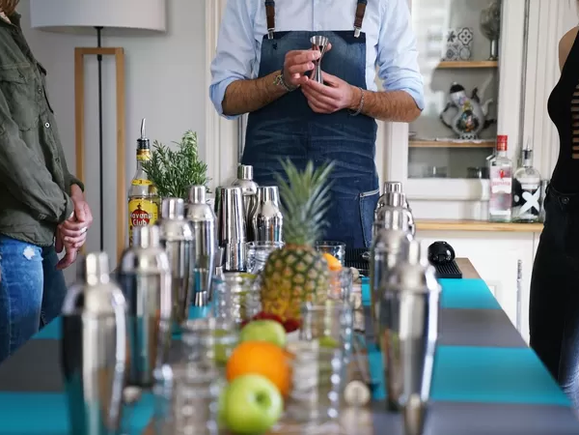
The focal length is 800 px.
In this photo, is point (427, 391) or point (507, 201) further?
point (507, 201)

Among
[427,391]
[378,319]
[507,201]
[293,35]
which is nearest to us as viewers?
[427,391]

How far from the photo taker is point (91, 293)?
739 millimetres

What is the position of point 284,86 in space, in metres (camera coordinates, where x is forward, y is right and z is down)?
(2.28, -0.02, -0.37)

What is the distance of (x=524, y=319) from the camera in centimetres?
300

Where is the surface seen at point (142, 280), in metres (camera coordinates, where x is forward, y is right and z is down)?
(0.92, -0.17, 0.07)

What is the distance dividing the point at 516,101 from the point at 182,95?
1.30m

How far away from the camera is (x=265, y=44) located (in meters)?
2.44

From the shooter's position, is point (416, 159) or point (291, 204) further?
point (416, 159)

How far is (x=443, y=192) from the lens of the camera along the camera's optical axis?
10.2ft

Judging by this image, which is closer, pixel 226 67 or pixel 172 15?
pixel 226 67

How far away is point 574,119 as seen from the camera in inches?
75.5

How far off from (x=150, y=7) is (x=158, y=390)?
7.79 ft

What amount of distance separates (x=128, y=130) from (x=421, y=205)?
1205 millimetres

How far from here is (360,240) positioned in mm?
2387

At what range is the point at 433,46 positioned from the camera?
308 cm

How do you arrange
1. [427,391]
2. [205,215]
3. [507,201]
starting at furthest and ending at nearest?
[507,201], [205,215], [427,391]

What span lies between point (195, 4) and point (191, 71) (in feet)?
0.84

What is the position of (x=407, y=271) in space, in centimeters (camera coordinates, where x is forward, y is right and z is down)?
(85, 13, 6)

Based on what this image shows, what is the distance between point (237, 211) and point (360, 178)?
0.82 metres

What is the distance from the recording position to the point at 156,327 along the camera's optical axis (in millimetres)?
938

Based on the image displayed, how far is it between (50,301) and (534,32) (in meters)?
1.99

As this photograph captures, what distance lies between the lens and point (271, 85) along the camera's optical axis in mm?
2297
